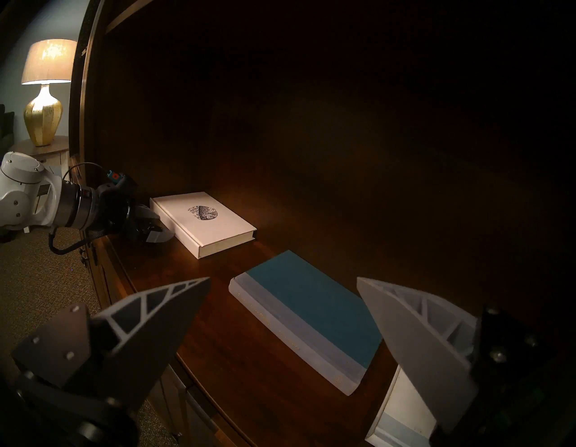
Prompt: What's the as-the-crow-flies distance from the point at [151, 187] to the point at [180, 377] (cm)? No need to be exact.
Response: 45 cm

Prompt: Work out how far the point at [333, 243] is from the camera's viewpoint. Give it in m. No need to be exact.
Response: 0.41 m

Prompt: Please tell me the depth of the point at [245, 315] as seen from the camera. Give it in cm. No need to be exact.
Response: 34 cm

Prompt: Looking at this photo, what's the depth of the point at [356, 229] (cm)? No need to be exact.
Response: 38 cm

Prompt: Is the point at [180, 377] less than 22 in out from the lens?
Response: Yes

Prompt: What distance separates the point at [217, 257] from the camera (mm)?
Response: 447 mm

